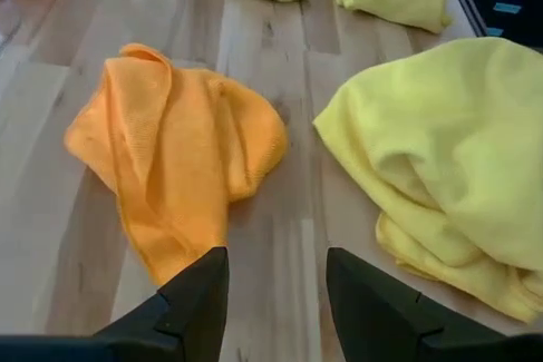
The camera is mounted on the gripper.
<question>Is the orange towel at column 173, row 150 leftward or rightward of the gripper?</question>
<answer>Left</answer>
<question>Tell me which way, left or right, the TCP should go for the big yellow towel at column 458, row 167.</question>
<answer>Right</answer>
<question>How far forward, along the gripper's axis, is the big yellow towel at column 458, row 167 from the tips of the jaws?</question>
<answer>13.3cm</answer>
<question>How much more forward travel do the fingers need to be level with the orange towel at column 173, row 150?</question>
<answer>16.0cm</answer>
